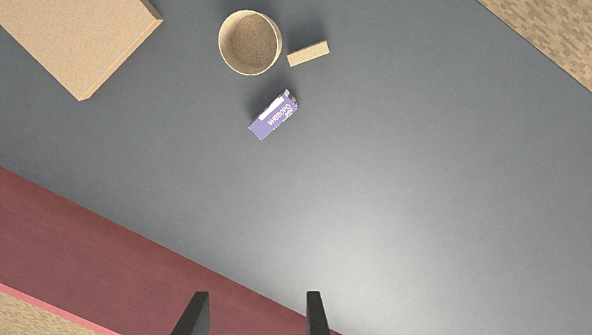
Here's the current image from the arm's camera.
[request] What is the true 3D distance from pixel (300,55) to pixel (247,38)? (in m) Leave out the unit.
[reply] 0.079
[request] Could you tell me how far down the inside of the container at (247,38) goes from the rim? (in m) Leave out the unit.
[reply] 0.051
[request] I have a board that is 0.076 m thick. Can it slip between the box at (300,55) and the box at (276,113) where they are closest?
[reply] no
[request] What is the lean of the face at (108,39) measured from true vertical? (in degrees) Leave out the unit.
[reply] 90
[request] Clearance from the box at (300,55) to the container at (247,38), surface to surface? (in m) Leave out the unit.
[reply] 0.010
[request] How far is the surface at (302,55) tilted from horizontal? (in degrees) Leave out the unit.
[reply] 0
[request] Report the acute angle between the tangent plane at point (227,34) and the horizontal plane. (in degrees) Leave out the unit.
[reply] 88
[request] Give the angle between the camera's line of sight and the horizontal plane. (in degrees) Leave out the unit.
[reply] 63
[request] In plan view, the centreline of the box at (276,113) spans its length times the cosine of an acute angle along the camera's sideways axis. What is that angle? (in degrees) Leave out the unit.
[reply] 43
